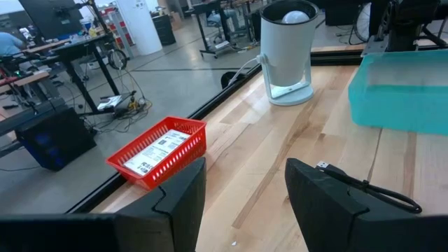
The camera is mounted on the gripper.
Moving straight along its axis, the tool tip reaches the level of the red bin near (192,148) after 34.6 centimetres.
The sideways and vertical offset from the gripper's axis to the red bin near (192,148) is 8.4 centimetres to the left and 14.8 centimetres down.
